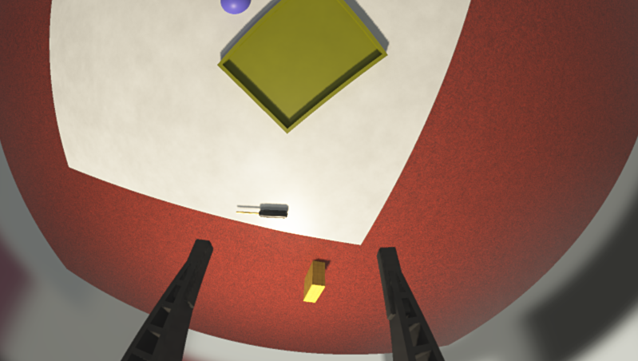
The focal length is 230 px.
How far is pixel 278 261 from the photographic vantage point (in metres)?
1.790

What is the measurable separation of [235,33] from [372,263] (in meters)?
1.864

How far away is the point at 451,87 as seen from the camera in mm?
1016

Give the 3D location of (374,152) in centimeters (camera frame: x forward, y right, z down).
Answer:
(39.6, 9.6, -4.9)

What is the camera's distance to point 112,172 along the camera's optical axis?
417 mm

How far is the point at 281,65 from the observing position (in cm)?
31.1

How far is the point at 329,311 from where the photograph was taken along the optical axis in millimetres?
2342

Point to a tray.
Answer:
(302, 54)

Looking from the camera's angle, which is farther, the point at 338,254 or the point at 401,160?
the point at 338,254

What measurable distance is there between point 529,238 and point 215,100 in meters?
2.977

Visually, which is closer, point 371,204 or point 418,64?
point 418,64

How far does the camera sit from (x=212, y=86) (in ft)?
1.074

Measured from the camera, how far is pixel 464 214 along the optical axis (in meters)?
1.520

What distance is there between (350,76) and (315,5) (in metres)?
0.118

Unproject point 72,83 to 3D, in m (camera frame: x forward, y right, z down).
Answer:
(0.281, -0.556, -0.218)

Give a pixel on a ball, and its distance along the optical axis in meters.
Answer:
(235, 0), 0.223 meters

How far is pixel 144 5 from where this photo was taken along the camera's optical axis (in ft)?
0.762

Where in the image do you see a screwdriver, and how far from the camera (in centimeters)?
(269, 213), 45.9 centimeters

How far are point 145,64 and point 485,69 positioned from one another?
1420 mm

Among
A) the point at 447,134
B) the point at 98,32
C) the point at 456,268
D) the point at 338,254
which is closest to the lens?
the point at 98,32
